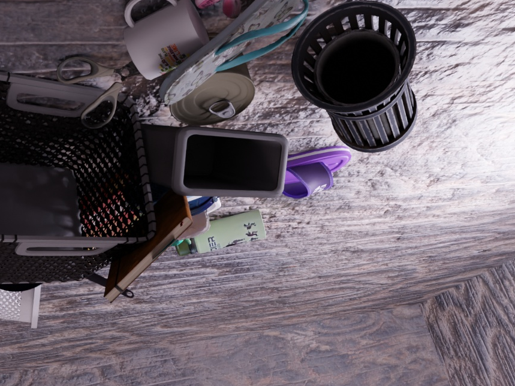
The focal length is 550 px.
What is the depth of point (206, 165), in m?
0.835
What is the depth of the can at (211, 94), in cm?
81.3
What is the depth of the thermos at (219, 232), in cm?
140.3
